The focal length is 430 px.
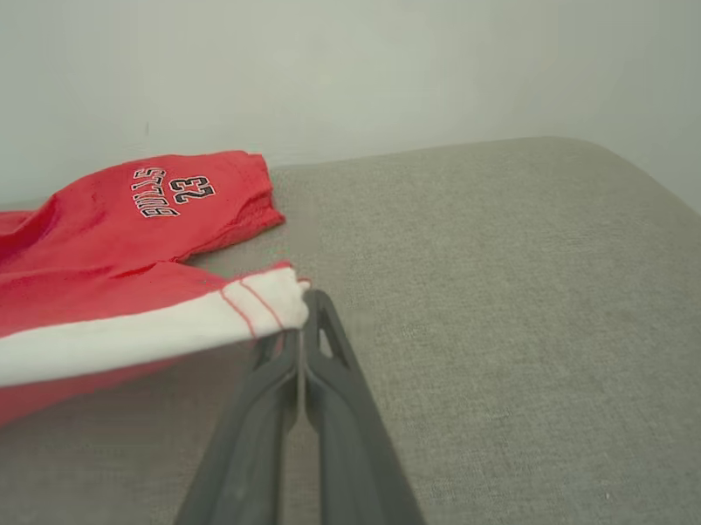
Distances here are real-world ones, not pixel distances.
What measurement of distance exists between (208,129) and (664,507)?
540mm

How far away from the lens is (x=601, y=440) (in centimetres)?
19.7

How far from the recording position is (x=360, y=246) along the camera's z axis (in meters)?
0.297

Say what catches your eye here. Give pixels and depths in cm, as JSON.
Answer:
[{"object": "pale wall", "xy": [318, 35], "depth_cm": 48.2}]

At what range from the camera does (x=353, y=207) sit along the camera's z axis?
335 millimetres

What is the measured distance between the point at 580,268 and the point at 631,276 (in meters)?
0.031

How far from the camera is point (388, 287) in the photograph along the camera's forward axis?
0.872 feet

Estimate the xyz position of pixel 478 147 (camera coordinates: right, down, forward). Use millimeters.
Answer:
(125, -112, 435)

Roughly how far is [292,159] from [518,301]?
38.7 centimetres

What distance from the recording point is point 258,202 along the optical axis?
323 millimetres

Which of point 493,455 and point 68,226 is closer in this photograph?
point 493,455

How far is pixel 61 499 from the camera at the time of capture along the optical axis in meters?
0.172

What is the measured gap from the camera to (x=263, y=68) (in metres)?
0.495

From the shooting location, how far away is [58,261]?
27.4 centimetres

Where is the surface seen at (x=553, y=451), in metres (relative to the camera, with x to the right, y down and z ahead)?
(0.092, 0.086, 0.193)

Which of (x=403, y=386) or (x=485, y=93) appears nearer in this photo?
(x=403, y=386)

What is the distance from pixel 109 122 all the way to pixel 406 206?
1.299ft

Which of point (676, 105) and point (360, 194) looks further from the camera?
point (676, 105)
